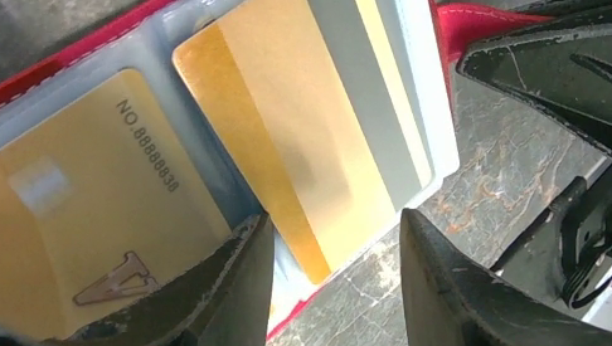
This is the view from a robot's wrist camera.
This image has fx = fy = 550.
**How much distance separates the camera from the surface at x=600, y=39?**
approximately 152mm

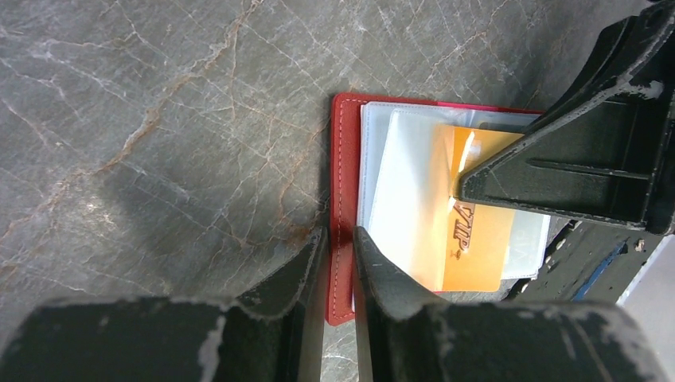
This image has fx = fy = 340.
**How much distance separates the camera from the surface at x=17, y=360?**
approximately 31mm

